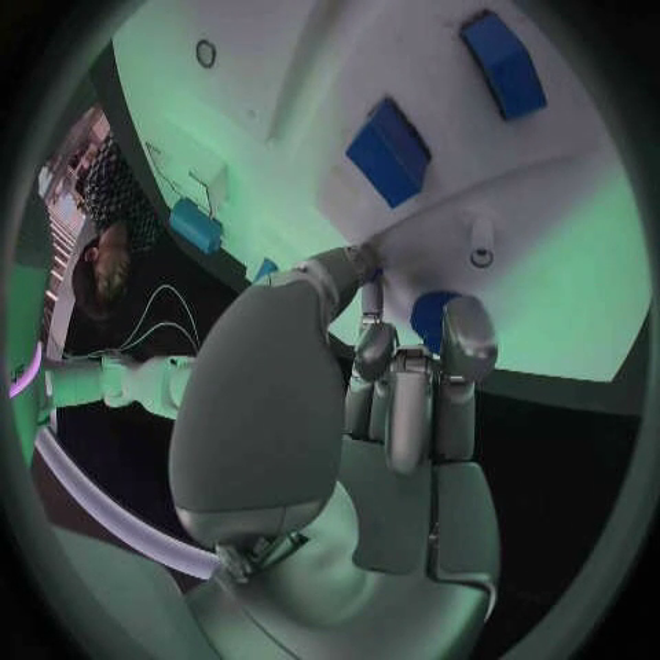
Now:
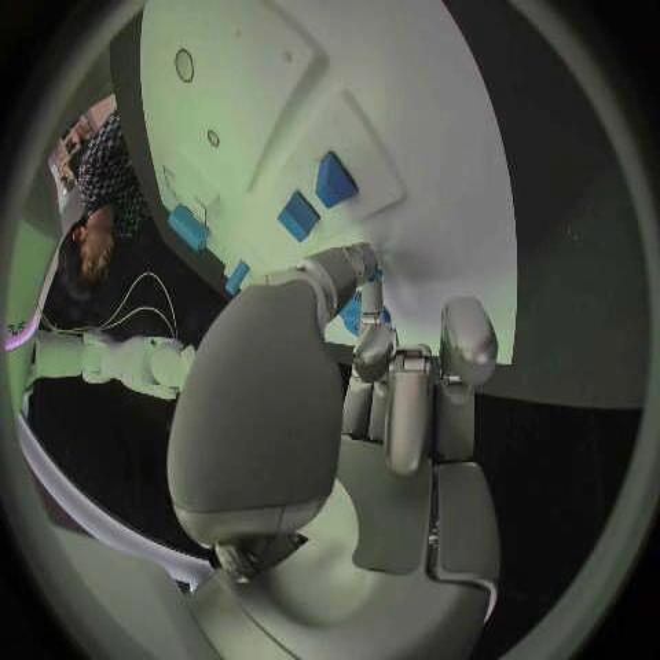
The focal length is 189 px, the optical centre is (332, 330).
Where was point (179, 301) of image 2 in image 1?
[202, 312]
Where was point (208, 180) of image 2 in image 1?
[208, 147]
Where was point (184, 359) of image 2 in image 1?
hidden
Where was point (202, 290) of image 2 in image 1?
[226, 298]
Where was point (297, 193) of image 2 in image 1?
[385, 100]
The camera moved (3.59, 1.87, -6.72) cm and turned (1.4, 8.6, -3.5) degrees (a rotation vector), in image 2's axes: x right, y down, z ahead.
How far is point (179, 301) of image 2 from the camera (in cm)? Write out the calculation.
Same point in image 1: (202, 312)
Lens distortion: too large to triangulate
Estimated depth: about 57.3 cm
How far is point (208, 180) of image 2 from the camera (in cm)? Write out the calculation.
Same point in image 1: (208, 147)
Lens distortion: too large to triangulate
Estimated depth: about 14.6 cm
